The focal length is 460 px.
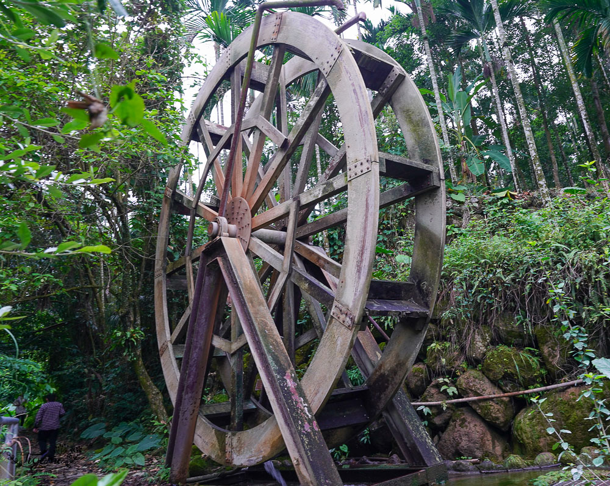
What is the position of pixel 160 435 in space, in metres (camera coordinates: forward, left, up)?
(5.75, 1.83, -2.42)

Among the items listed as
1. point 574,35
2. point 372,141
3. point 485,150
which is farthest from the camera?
point 574,35

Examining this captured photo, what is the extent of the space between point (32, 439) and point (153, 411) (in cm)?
383

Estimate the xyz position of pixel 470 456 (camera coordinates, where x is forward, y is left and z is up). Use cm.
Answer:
(451, -164, -211)

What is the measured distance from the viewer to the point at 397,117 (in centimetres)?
449

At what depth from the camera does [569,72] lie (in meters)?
10.8

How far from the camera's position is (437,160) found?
4.10m

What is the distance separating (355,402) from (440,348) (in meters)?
1.66

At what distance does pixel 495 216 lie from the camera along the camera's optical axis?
6.94 m

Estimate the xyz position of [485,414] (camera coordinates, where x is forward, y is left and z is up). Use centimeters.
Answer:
(460, -182, -174)

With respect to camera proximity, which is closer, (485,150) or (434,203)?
(434,203)

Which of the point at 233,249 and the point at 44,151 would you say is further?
the point at 44,151

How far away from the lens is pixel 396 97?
4406 millimetres

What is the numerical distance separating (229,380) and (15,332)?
5.01 meters

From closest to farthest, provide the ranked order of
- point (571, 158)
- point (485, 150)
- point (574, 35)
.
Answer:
point (485, 150) < point (574, 35) < point (571, 158)

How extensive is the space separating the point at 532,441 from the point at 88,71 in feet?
15.5

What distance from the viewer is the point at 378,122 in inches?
447

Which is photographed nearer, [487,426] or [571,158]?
[487,426]

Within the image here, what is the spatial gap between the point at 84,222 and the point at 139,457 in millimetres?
3286

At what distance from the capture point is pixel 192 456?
201 inches

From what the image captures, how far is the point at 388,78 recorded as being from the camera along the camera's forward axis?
443 centimetres

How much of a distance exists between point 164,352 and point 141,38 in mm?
4416

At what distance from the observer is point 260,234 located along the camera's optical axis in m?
4.58
